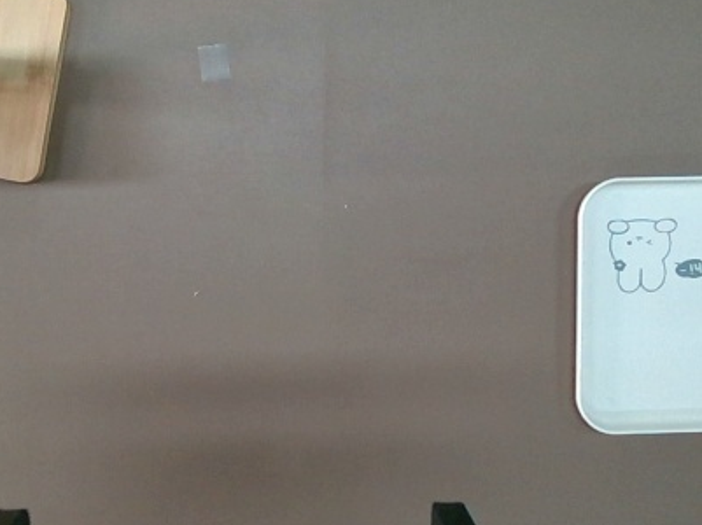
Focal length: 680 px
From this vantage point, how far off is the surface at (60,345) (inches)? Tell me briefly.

The scene depth at the surface at (60,345) is 22.0 in.

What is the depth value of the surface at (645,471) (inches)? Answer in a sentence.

The range from the camera to the surface at (645,471) is 24.5 in.

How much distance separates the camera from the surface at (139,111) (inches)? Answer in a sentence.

Seen from the camera, the surface at (139,111) lies at a depth of 21.7 in.

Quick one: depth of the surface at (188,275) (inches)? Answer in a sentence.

The surface at (188,275) lies at roughly 22.3 in from the camera.

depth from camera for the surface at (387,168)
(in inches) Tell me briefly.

The surface at (387,168) sits 22.8 in from the camera.

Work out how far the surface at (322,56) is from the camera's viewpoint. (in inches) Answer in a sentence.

The surface at (322,56) lies at roughly 22.3 in from the camera.

